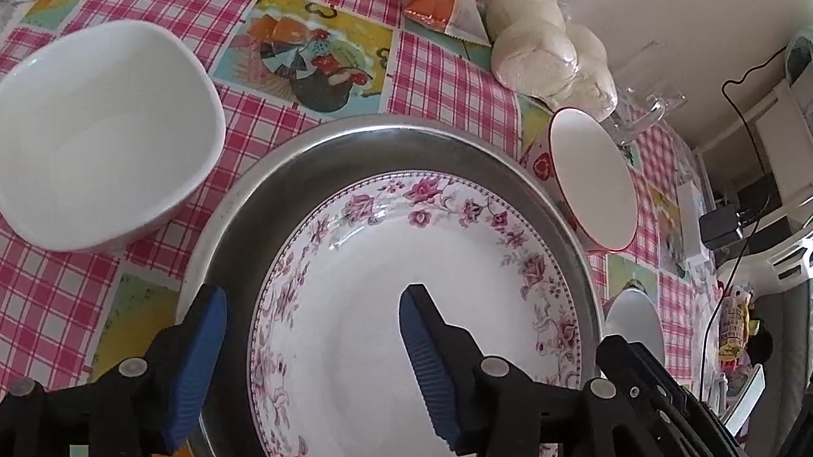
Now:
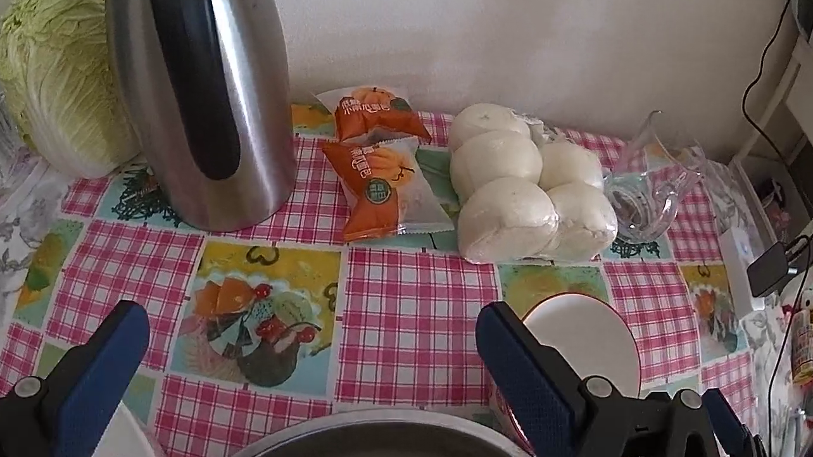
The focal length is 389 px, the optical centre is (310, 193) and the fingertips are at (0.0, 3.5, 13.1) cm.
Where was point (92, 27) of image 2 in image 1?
out of view
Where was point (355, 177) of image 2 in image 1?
out of view
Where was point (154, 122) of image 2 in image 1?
out of view
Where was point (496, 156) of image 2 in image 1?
[536, 5]
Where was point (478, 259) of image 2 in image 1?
[504, 81]
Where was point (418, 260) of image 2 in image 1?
[456, 61]
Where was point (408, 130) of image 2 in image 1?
out of view
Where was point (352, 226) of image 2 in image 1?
[412, 8]
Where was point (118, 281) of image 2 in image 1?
out of view
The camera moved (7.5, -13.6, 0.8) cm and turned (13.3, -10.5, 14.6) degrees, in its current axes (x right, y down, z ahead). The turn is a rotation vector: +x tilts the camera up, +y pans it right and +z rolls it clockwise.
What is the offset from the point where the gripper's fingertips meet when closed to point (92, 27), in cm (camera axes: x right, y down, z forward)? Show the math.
In image 1: out of view, so can't triangulate
Depth ~ 24.4 cm
Right of the camera ~ -16.6 cm
Down from the camera ~ -12.7 cm
From the fingertips = (right, down, depth) - fingertips = (-16.6, -12.7, 24.4) - (0.0, 3.5, 13.1) = (-16.6, -16.2, 11.3) cm
Between the fingers? no
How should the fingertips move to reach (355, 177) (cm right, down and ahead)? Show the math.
In image 1: out of view, so can't triangulate
Depth ~ 31.0 cm
Right of the camera = (x - centre x) * depth / focal length = (355 - 310) * 31.0 / 389 = 3.6 cm
Down from the camera = (y - centre y) * depth / focal length = (177 - 193) * 31.0 / 389 = -1.3 cm
From the fingertips = (right, down, depth) - fingertips = (3.6, -1.3, 31.0) - (0.0, 3.5, 13.1) = (3.6, -4.8, 17.9) cm
Between the fingers? no
